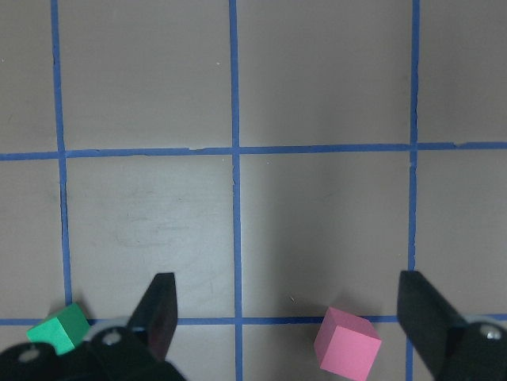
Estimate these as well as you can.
if the hand moves 500 mm straight ahead, does it still fall short of the pink cube
=> no
How far do the fingertips need to slide left or right to match up with the pink cube, in mm? Leave out the unit. Positive means right.
=> 91
